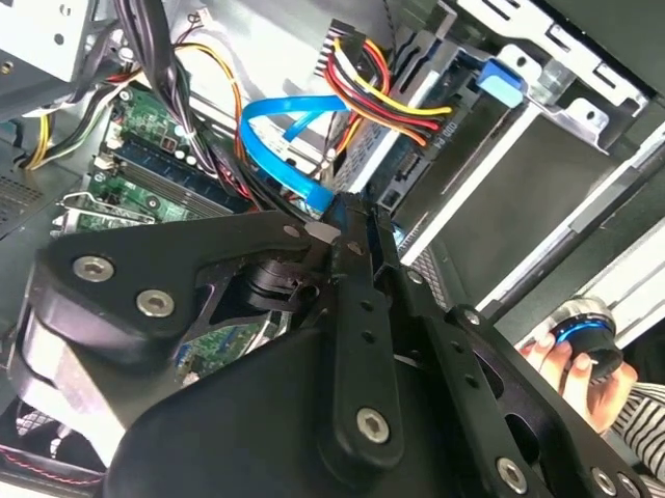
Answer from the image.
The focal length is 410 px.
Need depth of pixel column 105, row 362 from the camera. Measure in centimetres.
around 7 cm
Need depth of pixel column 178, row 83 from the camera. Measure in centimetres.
around 22 cm
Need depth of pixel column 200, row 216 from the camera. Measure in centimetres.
around 34 cm
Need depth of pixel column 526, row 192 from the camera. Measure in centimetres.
around 23 cm
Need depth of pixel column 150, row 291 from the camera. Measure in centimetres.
around 7 cm
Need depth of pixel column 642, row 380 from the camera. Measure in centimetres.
around 65 cm
